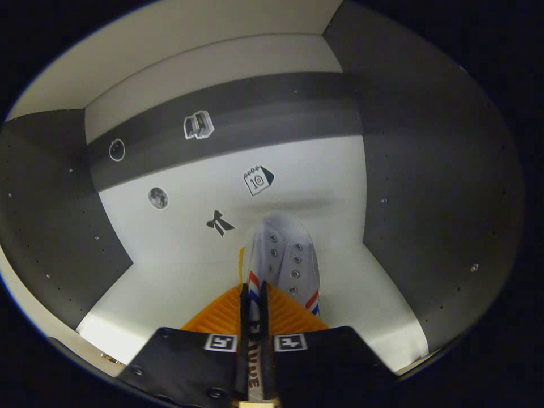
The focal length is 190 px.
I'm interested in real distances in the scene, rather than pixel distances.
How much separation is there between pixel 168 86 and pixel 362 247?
16.83 inches

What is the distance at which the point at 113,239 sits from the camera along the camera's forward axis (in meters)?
0.256

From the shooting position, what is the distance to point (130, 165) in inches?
8.63

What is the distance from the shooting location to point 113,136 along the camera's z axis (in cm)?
19.5

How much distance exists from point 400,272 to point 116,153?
0.469 metres

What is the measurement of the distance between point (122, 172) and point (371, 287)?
0.427 m

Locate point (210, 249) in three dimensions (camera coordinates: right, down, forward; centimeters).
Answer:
(-10.2, 8.7, 28.0)

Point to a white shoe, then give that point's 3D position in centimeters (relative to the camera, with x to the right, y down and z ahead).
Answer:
(285, 258), at (1.3, 5.5, 15.5)

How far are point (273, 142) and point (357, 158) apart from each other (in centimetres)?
12.5

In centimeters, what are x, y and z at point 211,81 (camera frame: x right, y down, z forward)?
(-7.9, -19.8, 18.7)

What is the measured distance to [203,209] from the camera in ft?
0.833

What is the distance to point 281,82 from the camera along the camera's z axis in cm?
19.4

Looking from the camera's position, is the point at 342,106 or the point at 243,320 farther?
the point at 342,106

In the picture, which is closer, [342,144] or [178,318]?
[178,318]

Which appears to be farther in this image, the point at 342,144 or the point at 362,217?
the point at 362,217

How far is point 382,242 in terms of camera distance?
223mm

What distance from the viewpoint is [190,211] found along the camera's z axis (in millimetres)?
254

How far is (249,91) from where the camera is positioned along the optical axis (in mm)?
197
